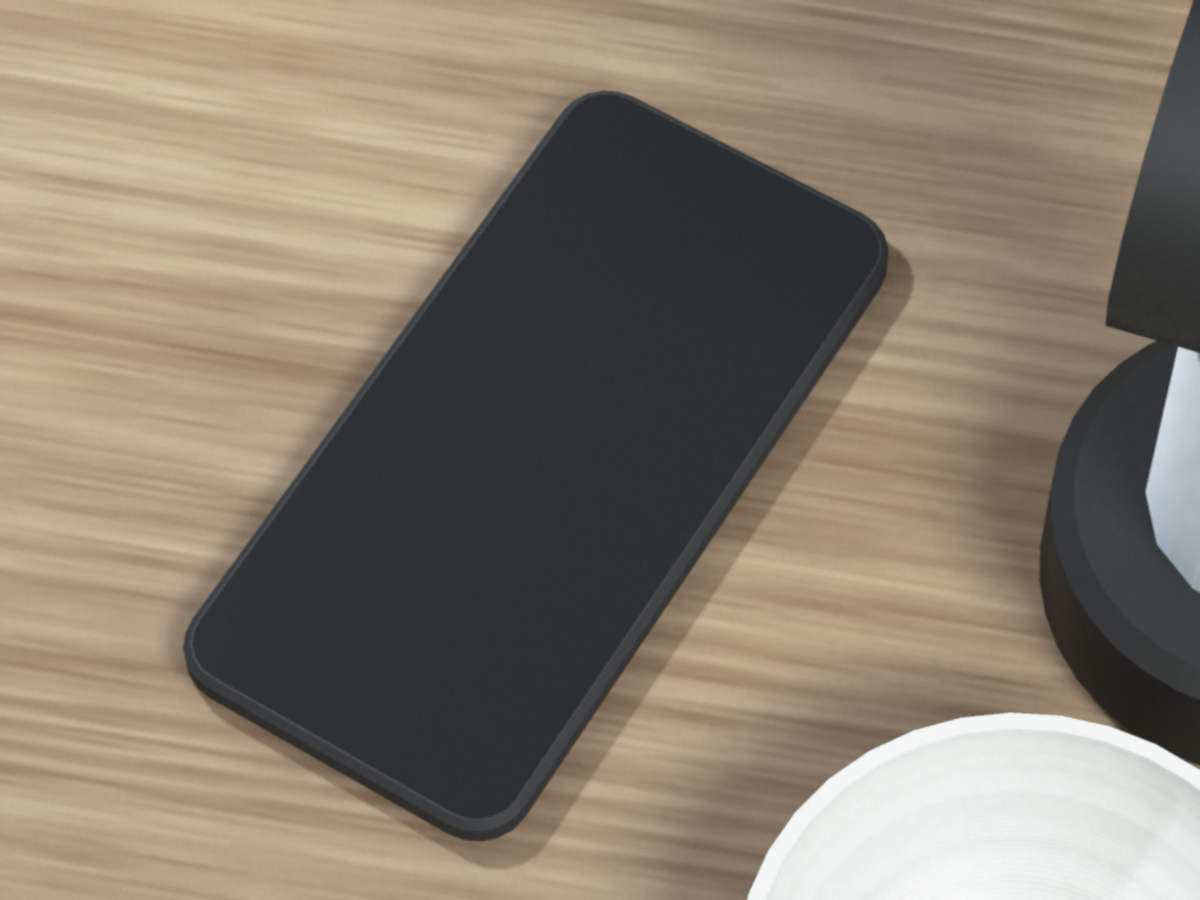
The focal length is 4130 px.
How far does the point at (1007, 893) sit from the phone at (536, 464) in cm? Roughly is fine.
About 13 centimeters, straight-line.
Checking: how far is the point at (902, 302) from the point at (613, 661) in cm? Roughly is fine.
It comes to 10 centimeters.
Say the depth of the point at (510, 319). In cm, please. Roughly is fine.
82 centimeters.
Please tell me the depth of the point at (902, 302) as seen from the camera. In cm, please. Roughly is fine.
It's 83 centimeters away.
